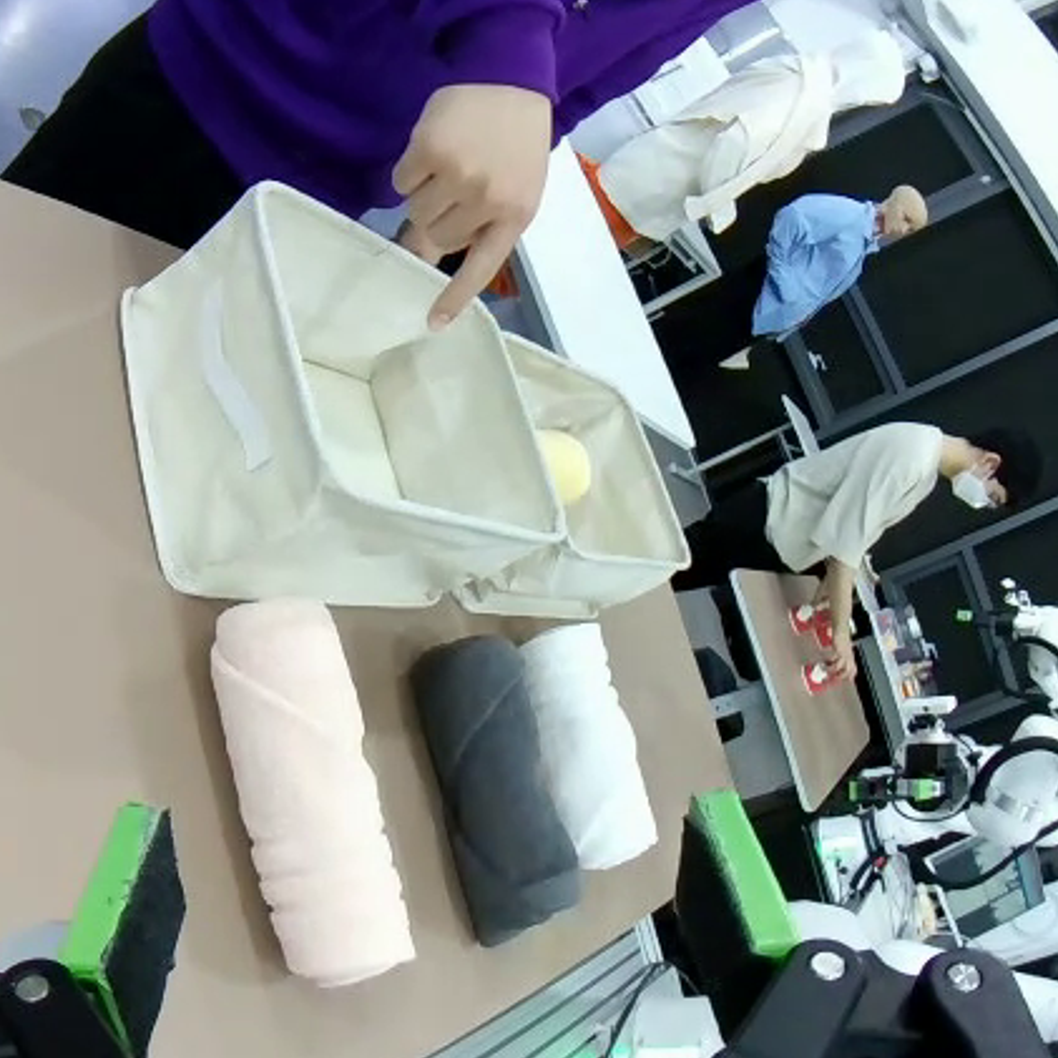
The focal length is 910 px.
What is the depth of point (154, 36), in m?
0.67
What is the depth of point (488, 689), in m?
0.64
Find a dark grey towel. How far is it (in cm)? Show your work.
Position in the image: (511, 845)
Edges: (456, 644), (533, 925)
Span in pixels = √((533 - 456)² + (925 - 644)²) = 291 px
Actual span ≈ 20.6 cm
Distance = focal length · actual span / span in pixels = 910 · 20.6 / 291 = 64.4 cm
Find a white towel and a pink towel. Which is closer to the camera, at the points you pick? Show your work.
White towel: at (589, 742), depth ≈ 73.9 cm
Pink towel: at (282, 682), depth ≈ 48.8 cm
Compare the depths: 48.8 < 73.9
Closer to the camera: pink towel
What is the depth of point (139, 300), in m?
0.57
